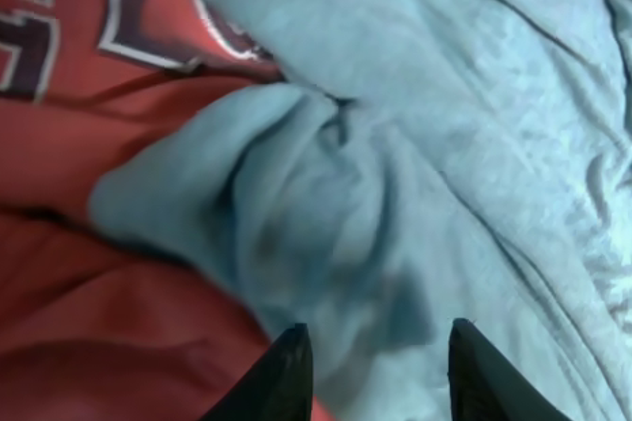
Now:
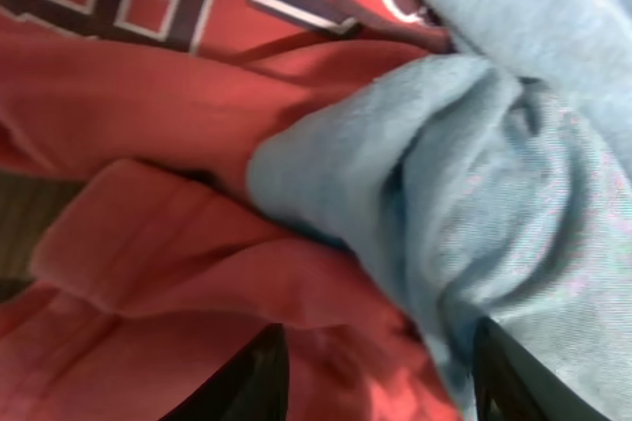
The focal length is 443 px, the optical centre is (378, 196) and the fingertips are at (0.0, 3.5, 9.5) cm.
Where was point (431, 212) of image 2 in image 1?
[256, 219]
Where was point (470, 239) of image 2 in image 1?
[297, 239]
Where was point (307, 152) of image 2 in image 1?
[143, 180]
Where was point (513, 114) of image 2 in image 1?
[326, 131]
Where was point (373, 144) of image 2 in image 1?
[196, 167]
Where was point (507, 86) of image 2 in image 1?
[317, 107]
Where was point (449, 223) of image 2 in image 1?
[276, 227]
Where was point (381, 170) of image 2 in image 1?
[209, 189]
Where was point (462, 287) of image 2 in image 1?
[294, 280]
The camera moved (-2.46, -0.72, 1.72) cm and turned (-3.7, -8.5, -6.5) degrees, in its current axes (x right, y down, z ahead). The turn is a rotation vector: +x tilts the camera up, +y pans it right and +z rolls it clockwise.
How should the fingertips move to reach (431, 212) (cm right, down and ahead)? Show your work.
In image 1: (256, 219)
Lens distortion: small
Without the rotation = (256, 219) rotated by (3.7, 8.5, 6.5) degrees = (324, 180)
Disparity in x = 324 - 431 = -107 px
Pixels from centre = 324 - 378 = -54 px
Depth = (focal length · move right - pixels from centre · move ahead) / disparity = (443 · (-2.46) - (-54) · 1.72) / (-107) = (-1089.78 - (-92.88)) / (-107) = -996.9 / (-107) = 9.3 cm
Right of the camera = (x - centre x) · depth / focal length = (431 - 378) · 9.3 / 443 = 1.1 cm
Down from the camera = (y - centre y) · depth / focal length = (212 - 196) · 9.3 / 443 = 0.3 cm
From the fingertips = (right, down, depth) - fingertips = (1.1, 0.3, 9.3) - (0.0, 3.5, 9.5) = (1.1, -3.2, -0.2) cm
Between the fingers? no
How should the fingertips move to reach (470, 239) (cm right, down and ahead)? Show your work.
In image 1: (297, 239)
Lens distortion: small
Without the rotation = (297, 239) rotated by (3.7, 8.5, 6.5) degrees = (361, 204)
Disparity in x = 361 - 470 = -109 px
Pixels from centre = 361 - 378 = -17 px
Depth = (focal length · move right - pixels from centre · move ahead) / disparity = (443 · (-2.46) - (-17) · 1.72) / (-109) = (-1089.78 - (-29.24)) / (-109) = -1060.54 / (-109) = 9.7 cm
Right of the camera = (x - centre x) · depth / focal length = (470 - 378) · 9.7 / 443 = 2.0 cm
Down from the camera = (y - centre y) · depth / focal length = (239 - 196) · 9.7 / 443 = 0.9 cm
From the fingertips = (right, down, depth) - fingertips = (2.0, 0.9, 9.7) - (0.0, 3.5, 9.5) = (2.0, -2.6, 0.2) cm
Between the fingers? no
